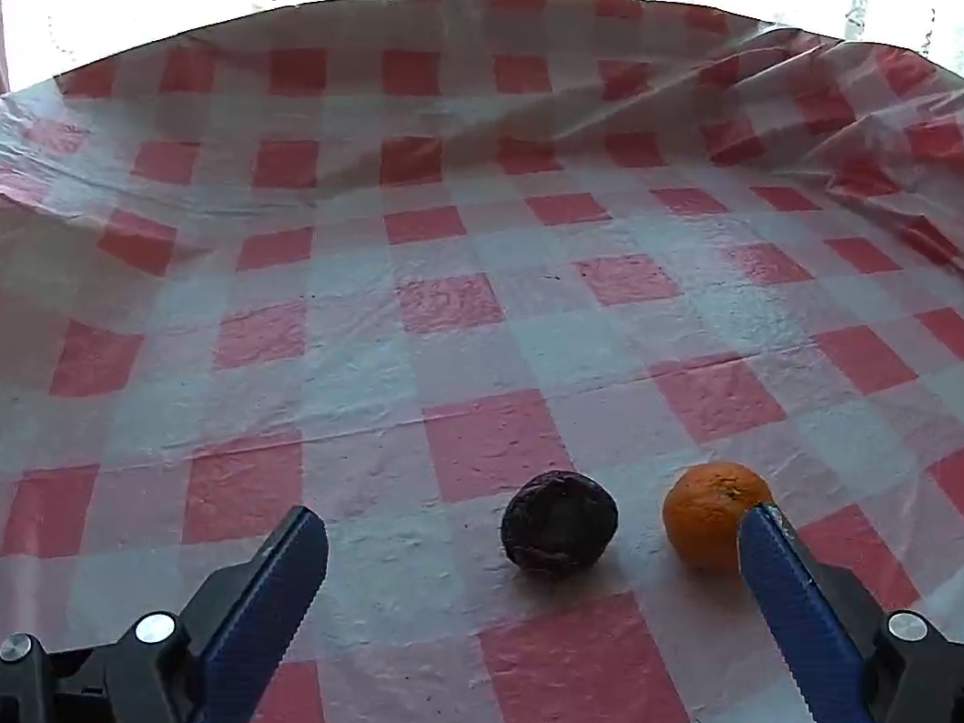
If the orange seen at (706, 504) were pushed a little toward the left edge of the frame, would it get farther from the centre?
no
If you edit the photo so the dark wrinkled round fruit seen at (560, 520) and the orange seen at (706, 504) trade places, would the orange seen at (706, 504) then be on the left or right of the dark wrinkled round fruit seen at (560, 520)?
left
